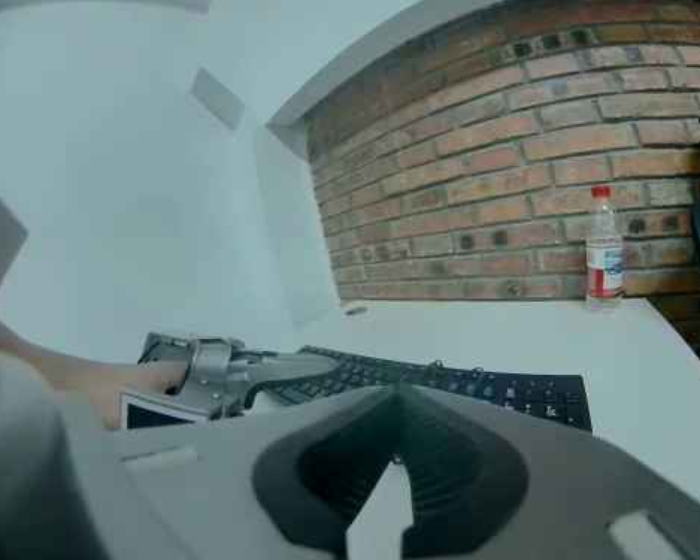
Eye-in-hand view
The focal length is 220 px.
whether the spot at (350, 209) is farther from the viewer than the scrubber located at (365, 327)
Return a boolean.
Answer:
No scrubber in view.
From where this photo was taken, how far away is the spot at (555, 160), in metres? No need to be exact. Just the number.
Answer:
0.32
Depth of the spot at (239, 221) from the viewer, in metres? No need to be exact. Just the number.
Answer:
0.85
